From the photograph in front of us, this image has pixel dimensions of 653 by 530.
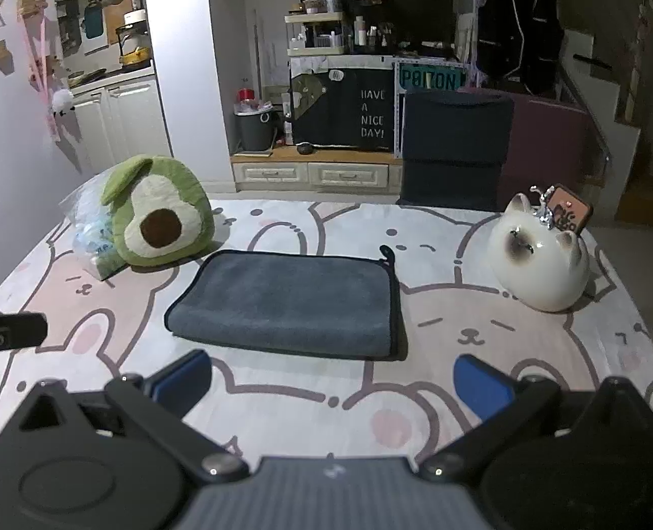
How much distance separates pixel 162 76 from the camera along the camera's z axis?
6.485 feet

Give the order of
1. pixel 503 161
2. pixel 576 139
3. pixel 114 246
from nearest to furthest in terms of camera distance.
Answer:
pixel 114 246, pixel 503 161, pixel 576 139

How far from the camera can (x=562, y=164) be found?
167.5 cm

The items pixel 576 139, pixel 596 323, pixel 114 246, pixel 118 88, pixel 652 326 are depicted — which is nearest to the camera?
pixel 596 323

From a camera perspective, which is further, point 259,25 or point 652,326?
point 259,25

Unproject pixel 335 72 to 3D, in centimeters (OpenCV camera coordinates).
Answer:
(4.9, -109.6, 194.1)

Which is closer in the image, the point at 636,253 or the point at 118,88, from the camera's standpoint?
the point at 636,253

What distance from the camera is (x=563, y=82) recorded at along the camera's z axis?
62.40 inches

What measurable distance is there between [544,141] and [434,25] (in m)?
1.02

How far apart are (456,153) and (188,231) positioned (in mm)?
977

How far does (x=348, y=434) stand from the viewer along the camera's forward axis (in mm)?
358

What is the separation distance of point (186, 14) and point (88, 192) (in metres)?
1.80

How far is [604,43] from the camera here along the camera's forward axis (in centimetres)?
138.8

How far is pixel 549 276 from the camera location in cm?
43.5

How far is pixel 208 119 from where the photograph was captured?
213.3cm

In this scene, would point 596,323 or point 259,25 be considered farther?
point 259,25

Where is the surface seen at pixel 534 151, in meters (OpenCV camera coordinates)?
(1.057, -0.583, 1.646)

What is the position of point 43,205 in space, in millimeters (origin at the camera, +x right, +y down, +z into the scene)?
(-927, -196, 962)

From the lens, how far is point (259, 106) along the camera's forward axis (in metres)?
2.20

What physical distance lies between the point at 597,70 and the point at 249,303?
7.245ft

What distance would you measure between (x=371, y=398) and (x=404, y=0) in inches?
92.34

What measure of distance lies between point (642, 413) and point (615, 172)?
2577mm

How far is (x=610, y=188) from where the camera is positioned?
1899 mm
